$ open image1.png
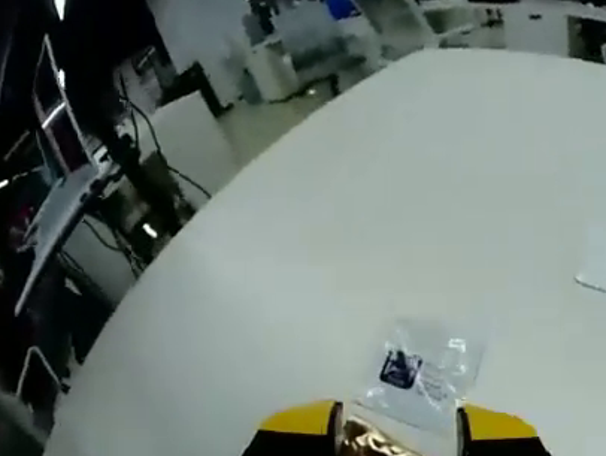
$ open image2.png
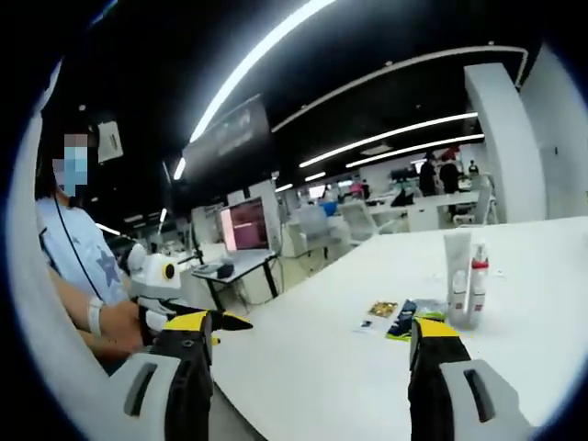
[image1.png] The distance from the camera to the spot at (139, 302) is 35.3 cm.
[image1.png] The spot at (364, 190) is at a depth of 31.2 cm.
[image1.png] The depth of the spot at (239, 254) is 32.2 cm.
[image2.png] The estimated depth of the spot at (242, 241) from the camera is 86.1 cm.
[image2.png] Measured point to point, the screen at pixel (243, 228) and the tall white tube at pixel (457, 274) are 80.2 cm apart.
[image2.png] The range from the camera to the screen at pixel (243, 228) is 84.2 cm.
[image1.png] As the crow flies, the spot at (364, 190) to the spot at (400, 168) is 4.7 cm.
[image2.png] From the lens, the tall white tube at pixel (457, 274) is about 28.0 cm away.
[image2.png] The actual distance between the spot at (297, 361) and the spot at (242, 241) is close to 64.1 cm.
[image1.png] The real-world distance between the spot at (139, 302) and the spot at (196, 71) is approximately 396.5 cm.
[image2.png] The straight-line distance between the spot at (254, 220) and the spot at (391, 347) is 67.8 cm.
